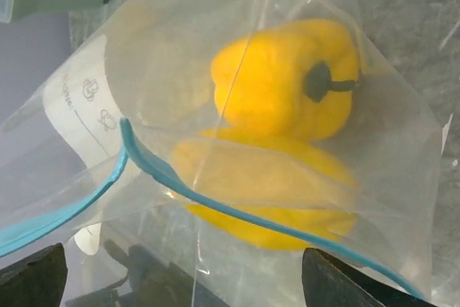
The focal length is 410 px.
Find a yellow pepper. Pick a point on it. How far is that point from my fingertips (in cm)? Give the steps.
Where the fingertips would meet: at (184, 255), depth ≈ 14.9 cm
Yellow pepper: at (285, 72), depth ≈ 21.2 cm
Forward = object depth - fingertip depth = 21.2 - 14.9 = 6.3 cm
Right of the fingertips ≈ 5.0 cm
Down from the fingertips ≈ -8.8 cm
Distance = sqrt(forward^2 + right^2 + down^2) = sqrt(6.3^2 + 5.0^2 + (-8.8)^2) = 11.9 cm
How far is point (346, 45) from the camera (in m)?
0.236
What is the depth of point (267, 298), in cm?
35.8
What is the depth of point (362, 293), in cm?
9.5
